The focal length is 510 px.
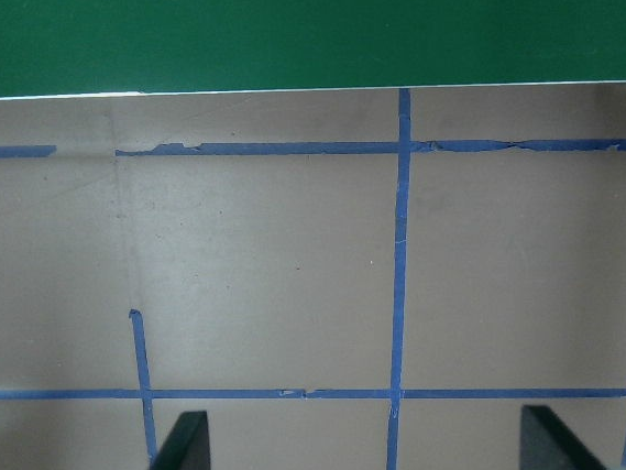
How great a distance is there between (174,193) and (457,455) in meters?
0.38

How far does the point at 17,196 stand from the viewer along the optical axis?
45.9cm

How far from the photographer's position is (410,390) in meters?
0.50

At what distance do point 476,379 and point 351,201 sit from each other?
0.705 ft

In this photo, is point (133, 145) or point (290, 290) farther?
point (290, 290)

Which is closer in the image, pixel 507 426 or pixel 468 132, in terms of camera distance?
pixel 468 132

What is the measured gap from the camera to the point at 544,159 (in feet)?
1.43

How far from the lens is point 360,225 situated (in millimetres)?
458

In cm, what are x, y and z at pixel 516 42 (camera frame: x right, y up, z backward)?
(13.9, 13.1, -34.5)

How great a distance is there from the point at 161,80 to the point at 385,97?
18.1 centimetres

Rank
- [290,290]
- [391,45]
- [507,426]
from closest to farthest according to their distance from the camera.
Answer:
[391,45], [290,290], [507,426]

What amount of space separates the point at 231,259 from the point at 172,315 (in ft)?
0.27

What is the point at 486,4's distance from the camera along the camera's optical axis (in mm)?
342

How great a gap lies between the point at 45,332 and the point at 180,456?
1.440 ft

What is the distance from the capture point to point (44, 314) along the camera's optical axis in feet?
1.60

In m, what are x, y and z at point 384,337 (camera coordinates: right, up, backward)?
(0.068, -0.097, -0.486)

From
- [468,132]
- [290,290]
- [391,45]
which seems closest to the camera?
[391,45]

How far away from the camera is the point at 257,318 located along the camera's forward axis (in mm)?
485

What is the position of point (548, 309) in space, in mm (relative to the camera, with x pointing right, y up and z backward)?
(220, -70, -473)

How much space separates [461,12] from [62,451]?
0.55 meters

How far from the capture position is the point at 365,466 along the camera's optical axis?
0.53 m

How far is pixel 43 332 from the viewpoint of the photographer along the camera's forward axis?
0.49 m

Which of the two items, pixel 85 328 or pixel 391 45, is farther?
pixel 85 328
